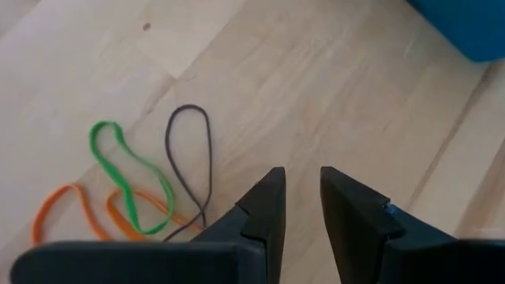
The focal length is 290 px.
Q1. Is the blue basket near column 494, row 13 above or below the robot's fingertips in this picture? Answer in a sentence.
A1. The blue basket near column 494, row 13 appears above the robot's fingertips in the picture.

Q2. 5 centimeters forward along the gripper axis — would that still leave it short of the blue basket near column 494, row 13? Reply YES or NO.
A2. YES.

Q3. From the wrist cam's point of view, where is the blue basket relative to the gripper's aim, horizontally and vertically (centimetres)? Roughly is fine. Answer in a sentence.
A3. The planar move that aligns the end effector with the blue basket is 14 centimeters right and 7 centimeters up.

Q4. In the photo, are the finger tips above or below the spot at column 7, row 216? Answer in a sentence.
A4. In the photo, the finger tips are above the spot at column 7, row 216.

